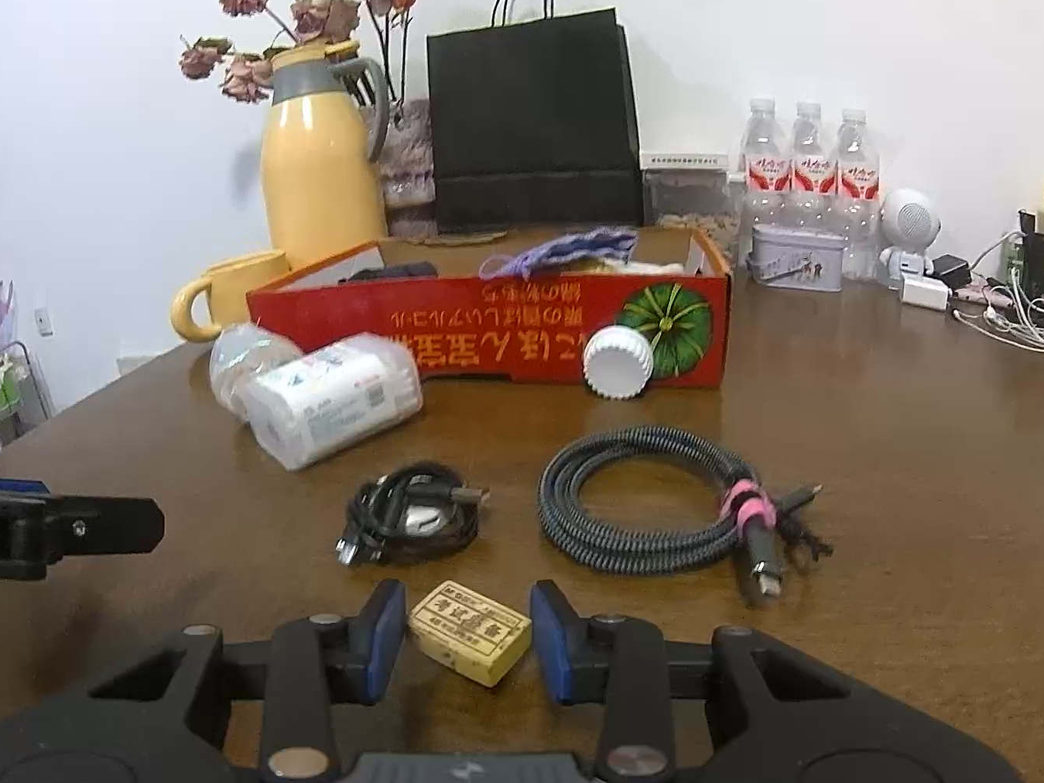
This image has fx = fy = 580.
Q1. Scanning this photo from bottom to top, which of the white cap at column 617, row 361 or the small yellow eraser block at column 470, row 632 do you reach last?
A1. the white cap

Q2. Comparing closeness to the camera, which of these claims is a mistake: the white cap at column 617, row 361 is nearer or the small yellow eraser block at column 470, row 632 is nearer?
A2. the white cap is nearer

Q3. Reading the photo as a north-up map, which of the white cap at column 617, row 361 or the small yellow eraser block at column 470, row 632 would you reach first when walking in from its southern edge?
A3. the small yellow eraser block

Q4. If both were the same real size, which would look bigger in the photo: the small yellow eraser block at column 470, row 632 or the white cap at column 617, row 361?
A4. the small yellow eraser block

